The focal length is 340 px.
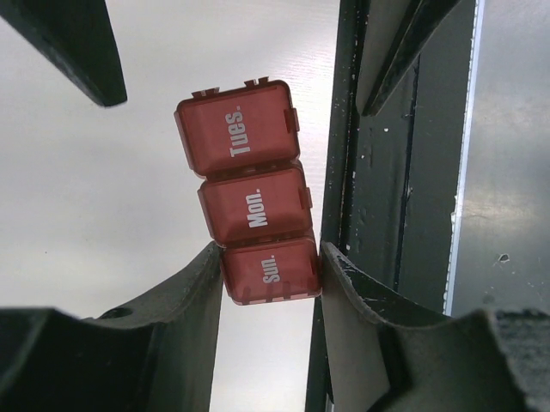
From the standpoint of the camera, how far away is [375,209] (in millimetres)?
358

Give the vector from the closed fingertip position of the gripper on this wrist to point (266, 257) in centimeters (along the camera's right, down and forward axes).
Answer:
(-0.3, 0.2, -1.4)

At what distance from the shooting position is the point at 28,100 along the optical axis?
1.001 feet

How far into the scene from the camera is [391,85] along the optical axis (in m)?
0.098

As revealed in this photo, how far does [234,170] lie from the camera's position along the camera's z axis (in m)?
0.126

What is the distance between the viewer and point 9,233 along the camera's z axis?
0.312 metres

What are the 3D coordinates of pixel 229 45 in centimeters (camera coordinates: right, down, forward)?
(-4.8, -16.0, 32.6)

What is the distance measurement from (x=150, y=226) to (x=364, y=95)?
27.5 cm

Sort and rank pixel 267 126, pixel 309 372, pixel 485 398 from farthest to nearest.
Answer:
1. pixel 309 372
2. pixel 267 126
3. pixel 485 398

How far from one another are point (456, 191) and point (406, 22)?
0.333 metres

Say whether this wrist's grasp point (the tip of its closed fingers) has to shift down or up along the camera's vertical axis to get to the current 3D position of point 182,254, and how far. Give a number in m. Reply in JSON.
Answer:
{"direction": "down", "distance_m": 0.028}

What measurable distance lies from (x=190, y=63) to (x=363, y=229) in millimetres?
242

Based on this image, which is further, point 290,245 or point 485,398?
point 290,245

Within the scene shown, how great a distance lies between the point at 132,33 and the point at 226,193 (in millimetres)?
271

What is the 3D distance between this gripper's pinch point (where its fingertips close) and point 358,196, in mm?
225

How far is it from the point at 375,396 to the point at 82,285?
0.335m

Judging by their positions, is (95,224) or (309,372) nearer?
(95,224)

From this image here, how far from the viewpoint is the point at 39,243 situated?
1.037 ft

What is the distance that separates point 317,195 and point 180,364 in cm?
28.3

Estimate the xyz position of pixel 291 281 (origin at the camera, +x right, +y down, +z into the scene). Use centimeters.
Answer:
(0.6, 3.0, 13.9)

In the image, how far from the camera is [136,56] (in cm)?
31.4

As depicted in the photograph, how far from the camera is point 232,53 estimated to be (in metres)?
0.327

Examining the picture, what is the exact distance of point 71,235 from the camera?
0.320m

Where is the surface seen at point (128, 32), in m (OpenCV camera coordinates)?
(-0.140, -0.166, 0.312)

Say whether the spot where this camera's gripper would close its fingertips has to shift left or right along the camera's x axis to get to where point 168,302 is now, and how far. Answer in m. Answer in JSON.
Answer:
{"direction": "left", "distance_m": 0.026}

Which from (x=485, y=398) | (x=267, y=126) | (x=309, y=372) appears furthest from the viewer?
(x=309, y=372)
